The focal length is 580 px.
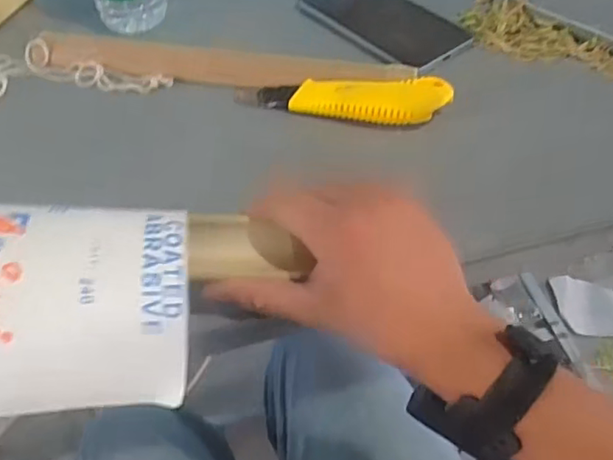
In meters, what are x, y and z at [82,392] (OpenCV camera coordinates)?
(-0.103, 0.075, 0.268)

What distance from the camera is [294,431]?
603mm

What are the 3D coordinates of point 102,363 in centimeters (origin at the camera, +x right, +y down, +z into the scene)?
(-9.3, 6.1, 26.6)

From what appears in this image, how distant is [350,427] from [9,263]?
38.3 cm

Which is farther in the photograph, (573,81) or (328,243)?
(573,81)

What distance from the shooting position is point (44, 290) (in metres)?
0.261

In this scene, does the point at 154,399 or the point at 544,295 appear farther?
the point at 544,295

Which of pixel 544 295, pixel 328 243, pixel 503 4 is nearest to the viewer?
pixel 328 243

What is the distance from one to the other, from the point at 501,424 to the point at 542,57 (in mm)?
318

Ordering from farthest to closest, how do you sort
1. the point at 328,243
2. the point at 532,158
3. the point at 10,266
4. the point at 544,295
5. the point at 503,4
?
1. the point at 544,295
2. the point at 503,4
3. the point at 532,158
4. the point at 328,243
5. the point at 10,266

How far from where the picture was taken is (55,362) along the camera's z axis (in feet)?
0.858

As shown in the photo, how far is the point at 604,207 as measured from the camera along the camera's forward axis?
378mm

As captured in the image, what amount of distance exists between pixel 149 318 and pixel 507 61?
0.364 meters

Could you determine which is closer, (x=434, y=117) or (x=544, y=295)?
(x=434, y=117)

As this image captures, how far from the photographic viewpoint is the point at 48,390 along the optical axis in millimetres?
263

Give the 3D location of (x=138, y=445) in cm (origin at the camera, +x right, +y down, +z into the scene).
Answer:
(-17.0, 21.7, 58.6)

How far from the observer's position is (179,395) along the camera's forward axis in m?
0.277

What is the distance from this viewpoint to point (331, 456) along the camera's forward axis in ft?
1.816

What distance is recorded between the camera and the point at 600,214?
373 millimetres

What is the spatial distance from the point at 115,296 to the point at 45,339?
3.5 cm

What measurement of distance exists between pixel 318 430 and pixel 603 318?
89.7cm

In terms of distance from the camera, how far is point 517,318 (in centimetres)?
121.9
